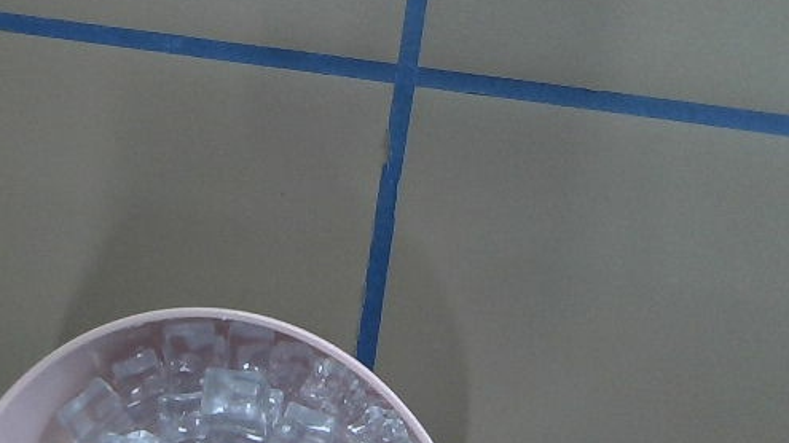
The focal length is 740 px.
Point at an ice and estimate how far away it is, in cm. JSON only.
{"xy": [94, 408], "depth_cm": 32.3}
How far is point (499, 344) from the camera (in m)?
0.36
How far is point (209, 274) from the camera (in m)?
0.37
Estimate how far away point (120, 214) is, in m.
0.38
